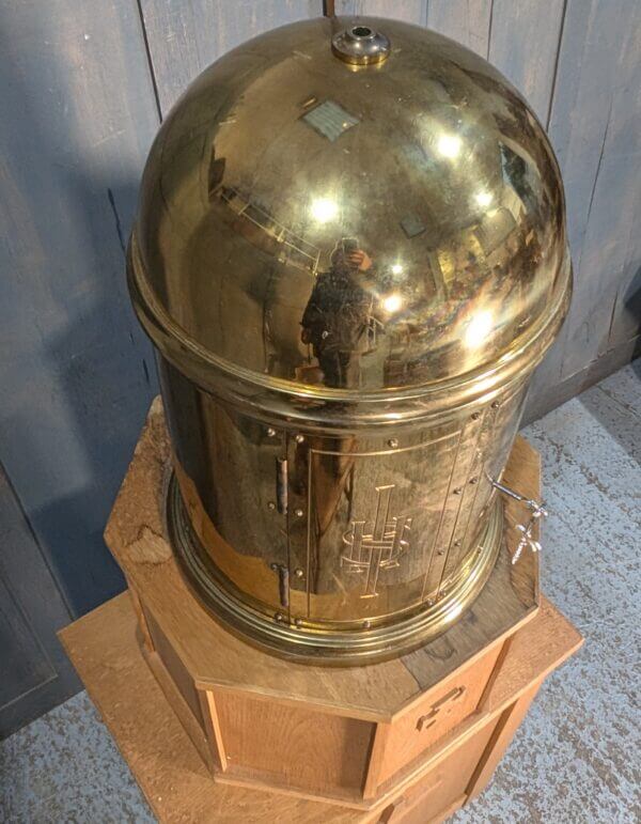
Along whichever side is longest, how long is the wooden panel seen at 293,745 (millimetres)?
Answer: 171 mm.
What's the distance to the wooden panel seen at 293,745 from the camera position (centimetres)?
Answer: 132.6 cm.
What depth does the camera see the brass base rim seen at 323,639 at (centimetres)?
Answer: 120.5 cm.
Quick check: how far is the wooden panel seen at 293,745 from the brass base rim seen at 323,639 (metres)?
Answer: 0.190 m.
